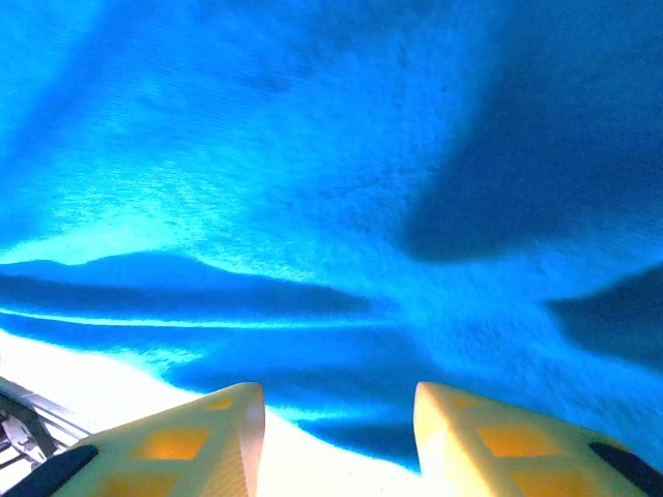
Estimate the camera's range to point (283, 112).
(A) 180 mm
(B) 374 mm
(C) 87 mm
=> C
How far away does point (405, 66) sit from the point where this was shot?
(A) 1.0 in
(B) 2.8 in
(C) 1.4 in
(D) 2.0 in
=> B
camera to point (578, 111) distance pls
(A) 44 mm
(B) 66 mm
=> B
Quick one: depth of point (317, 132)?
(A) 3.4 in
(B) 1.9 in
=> A
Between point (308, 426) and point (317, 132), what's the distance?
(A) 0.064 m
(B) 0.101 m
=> B
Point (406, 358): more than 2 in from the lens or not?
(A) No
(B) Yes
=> B
